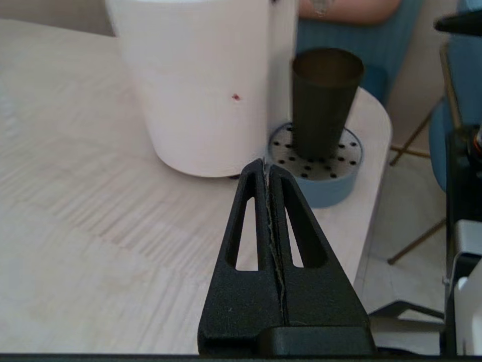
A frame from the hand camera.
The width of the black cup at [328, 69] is 6.2 cm.
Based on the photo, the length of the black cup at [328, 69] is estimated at 12.3 cm.
